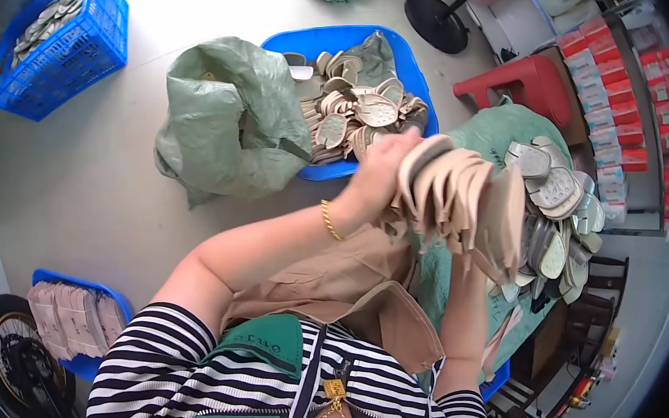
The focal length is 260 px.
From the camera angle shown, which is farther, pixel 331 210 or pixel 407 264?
pixel 407 264

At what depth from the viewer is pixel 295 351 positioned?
0.662 feet

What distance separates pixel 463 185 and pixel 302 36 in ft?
2.707

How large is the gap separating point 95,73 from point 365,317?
4.214 ft

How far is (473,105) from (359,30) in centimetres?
65.7

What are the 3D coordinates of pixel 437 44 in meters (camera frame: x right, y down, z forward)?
(0.542, -0.806, 1.016)

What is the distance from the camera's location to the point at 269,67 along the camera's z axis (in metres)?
0.567

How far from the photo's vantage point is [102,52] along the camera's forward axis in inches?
20.62

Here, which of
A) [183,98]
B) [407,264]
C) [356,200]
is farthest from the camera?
[407,264]

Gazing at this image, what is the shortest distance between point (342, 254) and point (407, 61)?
0.778 m

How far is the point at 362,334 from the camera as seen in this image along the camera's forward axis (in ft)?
1.298

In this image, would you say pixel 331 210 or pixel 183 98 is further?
pixel 183 98

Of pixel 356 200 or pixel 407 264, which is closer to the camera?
pixel 356 200

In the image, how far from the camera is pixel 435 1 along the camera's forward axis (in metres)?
0.975

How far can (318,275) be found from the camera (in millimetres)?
454

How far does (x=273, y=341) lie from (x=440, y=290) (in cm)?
34.1

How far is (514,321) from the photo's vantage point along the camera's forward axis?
507 millimetres

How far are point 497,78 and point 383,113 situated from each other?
60.4 centimetres

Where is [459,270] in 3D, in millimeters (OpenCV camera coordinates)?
(186, 93, 342)

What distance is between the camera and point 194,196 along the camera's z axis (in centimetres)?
74.3

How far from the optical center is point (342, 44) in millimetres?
815

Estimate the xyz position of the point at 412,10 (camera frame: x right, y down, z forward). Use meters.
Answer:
(0.434, -1.004, 0.984)

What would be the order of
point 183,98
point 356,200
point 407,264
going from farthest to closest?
point 407,264, point 183,98, point 356,200
